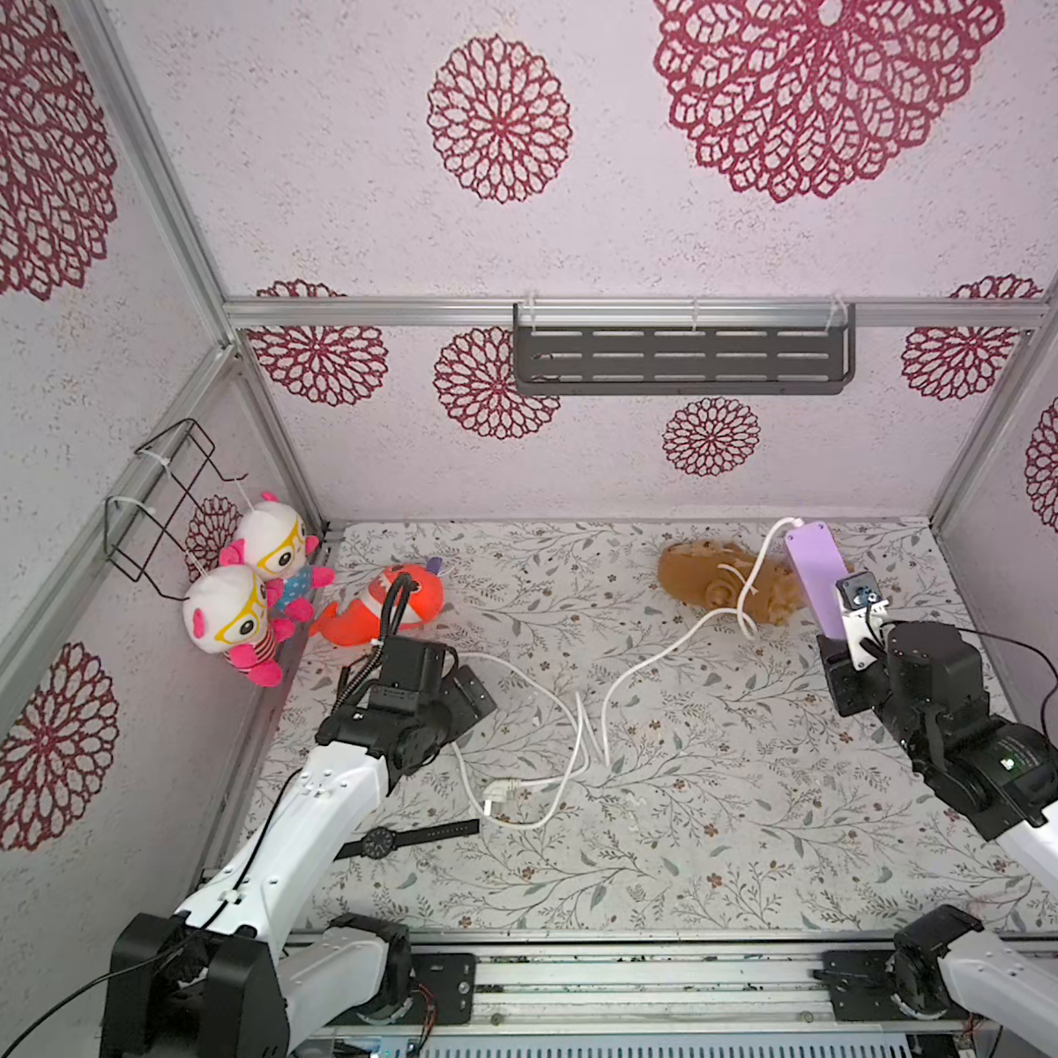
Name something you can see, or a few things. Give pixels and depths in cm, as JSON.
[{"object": "black wrist watch", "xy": [380, 841], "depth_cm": 86.1}]
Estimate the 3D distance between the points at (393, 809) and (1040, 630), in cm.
100.1
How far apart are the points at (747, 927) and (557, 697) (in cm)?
40.1
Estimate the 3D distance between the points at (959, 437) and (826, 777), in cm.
65.0
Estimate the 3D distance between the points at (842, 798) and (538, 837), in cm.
42.0
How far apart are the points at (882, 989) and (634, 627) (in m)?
0.584
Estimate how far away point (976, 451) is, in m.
1.131
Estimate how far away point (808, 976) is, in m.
0.773
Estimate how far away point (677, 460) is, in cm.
119.0
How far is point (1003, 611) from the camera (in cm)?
113.4
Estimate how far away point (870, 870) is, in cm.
84.6
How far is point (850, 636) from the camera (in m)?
0.646
